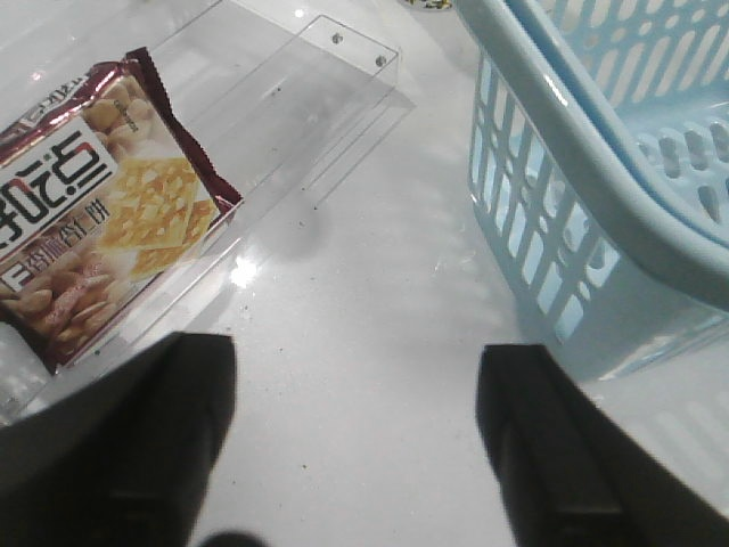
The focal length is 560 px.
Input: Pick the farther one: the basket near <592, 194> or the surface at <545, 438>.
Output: The more distant is the basket near <592, 194>.
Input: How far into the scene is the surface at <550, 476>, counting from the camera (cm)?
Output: 7.5 cm.
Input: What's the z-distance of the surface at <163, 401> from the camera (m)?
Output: I'd estimate 0.091 m.
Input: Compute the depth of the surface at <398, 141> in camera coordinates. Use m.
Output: I'd estimate 0.427 m.
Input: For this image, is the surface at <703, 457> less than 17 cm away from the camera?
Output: No
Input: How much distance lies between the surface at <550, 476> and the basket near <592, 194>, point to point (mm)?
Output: Best guess: 128 mm.
